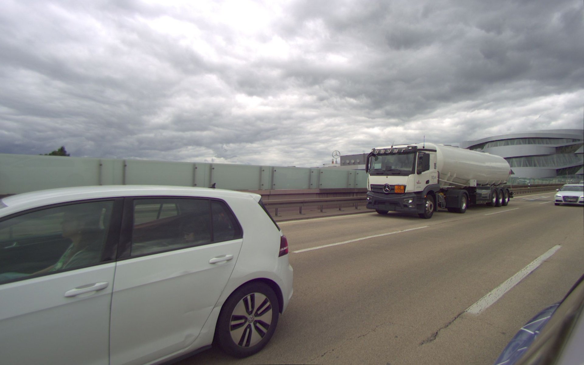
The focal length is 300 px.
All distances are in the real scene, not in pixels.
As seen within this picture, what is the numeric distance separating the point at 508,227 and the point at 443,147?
17.4 ft

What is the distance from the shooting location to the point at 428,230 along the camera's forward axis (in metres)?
9.25

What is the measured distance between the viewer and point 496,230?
9.31 meters

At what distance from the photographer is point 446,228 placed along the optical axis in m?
9.53

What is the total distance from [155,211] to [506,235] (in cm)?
936

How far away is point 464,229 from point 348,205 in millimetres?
7678

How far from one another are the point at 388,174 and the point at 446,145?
14.3 feet

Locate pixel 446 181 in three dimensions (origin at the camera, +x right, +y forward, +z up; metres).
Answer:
(7.79, 14.86, -0.11)

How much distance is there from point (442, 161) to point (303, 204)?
6997 mm

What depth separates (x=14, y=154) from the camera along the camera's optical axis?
783 centimetres

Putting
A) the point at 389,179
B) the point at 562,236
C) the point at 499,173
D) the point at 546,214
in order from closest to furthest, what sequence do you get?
the point at 562,236 < the point at 389,179 < the point at 546,214 < the point at 499,173

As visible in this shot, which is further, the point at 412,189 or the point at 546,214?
the point at 546,214

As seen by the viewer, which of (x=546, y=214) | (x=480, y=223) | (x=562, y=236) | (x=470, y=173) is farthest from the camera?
(x=470, y=173)

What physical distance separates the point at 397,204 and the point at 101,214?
1202cm

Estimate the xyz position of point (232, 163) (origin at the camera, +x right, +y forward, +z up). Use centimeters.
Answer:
(-220, 1199, 60)

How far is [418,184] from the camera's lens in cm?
1204

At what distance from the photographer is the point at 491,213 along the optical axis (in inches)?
553

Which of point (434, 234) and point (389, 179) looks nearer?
point (434, 234)

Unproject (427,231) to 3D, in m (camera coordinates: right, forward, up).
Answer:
(4.11, 8.89, -1.50)

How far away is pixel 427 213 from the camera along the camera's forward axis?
12382 millimetres

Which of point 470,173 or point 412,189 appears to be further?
point 470,173

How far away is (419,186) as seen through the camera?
39.9 feet

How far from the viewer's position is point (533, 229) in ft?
31.3
